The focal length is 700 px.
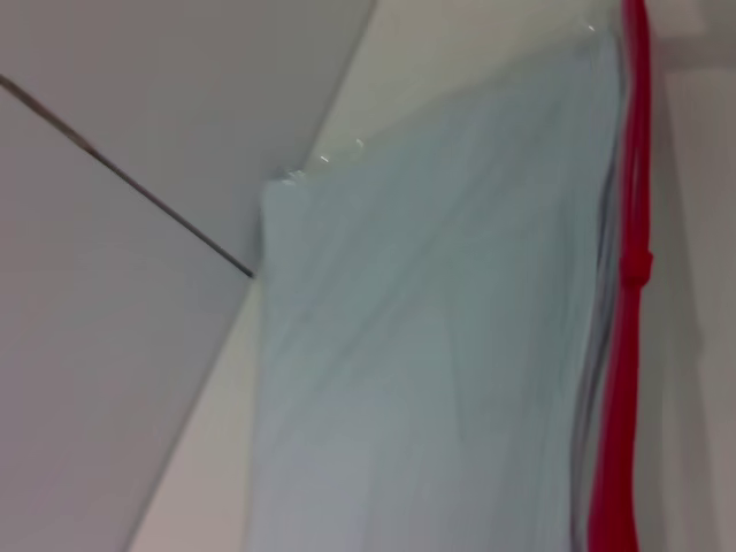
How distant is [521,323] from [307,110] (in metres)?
0.225

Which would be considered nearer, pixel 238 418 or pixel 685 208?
pixel 685 208

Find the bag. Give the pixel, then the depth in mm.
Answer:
[426, 380], 311 mm

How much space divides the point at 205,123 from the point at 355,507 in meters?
0.222

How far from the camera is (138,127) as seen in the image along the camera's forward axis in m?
0.359

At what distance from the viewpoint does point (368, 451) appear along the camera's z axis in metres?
0.309

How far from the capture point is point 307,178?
442mm

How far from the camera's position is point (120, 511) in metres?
0.363

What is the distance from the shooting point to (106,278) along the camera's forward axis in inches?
13.82

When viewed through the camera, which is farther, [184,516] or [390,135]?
[390,135]

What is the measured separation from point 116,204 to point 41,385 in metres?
0.094

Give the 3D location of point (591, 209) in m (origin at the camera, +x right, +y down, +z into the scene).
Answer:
(0.101, -0.030, 0.307)

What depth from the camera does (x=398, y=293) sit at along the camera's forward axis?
1.142 ft

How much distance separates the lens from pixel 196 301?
15.46 inches

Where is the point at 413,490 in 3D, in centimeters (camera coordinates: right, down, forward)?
(2.2, 8.6, 28.6)

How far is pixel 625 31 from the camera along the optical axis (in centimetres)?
34.9

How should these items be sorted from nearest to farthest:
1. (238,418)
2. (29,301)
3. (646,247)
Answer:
(646,247) → (29,301) → (238,418)

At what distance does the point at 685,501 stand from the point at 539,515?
0.049m
